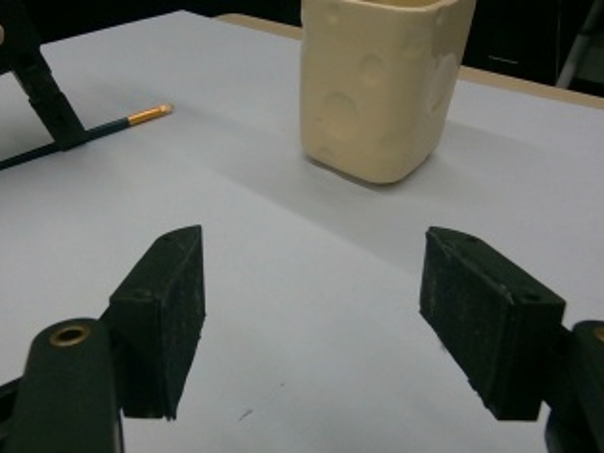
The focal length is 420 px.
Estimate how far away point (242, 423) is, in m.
0.16
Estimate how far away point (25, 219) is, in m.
0.26
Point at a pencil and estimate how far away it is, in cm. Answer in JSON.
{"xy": [160, 110], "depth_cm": 36.3}
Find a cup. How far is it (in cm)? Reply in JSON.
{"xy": [384, 45], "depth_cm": 21.4}
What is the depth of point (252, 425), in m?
0.16
